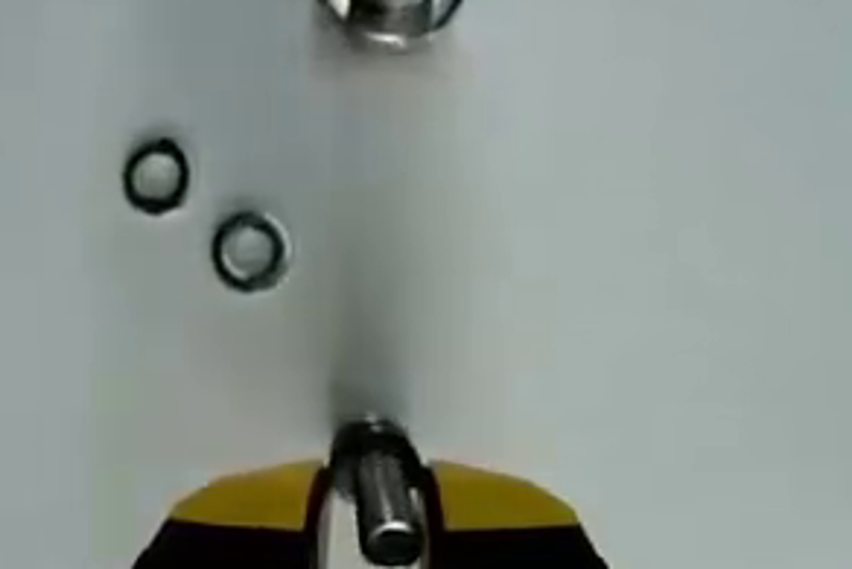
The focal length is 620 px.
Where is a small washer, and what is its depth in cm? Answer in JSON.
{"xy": [249, 240], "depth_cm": 14.6}
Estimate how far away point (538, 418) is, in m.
0.139
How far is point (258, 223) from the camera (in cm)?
14.7
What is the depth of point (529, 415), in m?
0.139
